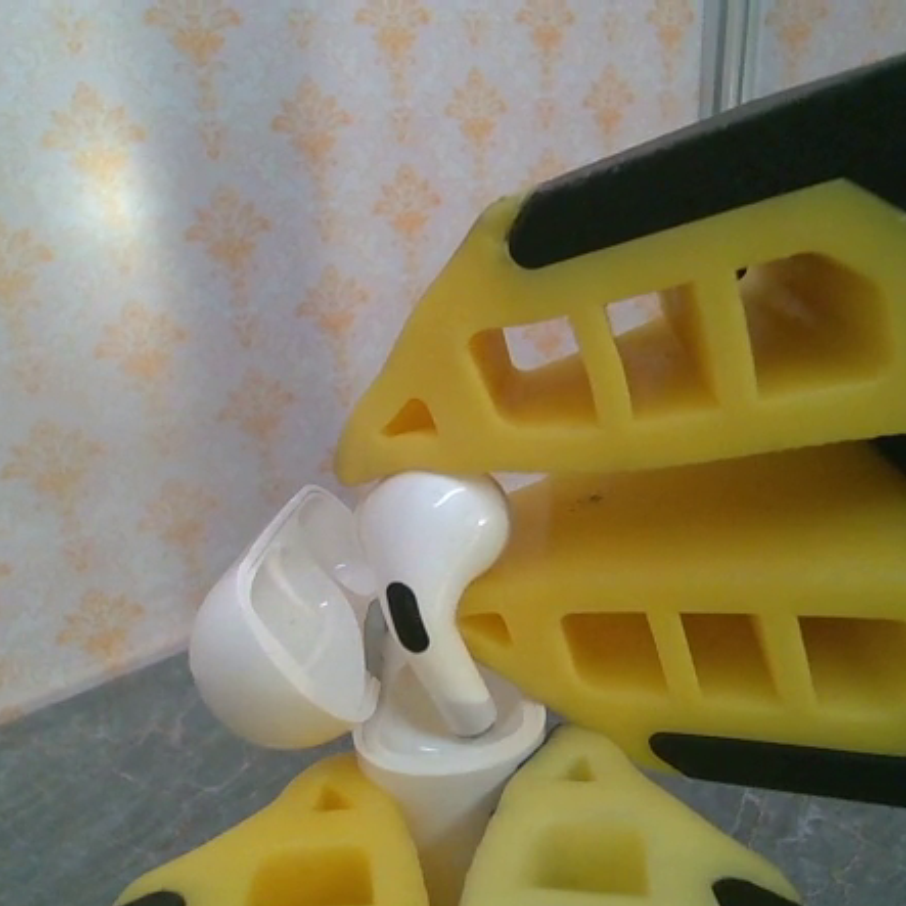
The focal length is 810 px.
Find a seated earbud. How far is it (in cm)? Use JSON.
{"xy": [432, 530], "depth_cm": 8.1}
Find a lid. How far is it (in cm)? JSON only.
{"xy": [277, 649], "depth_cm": 8.0}
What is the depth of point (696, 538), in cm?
7.9
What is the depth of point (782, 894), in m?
0.059
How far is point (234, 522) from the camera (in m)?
0.600
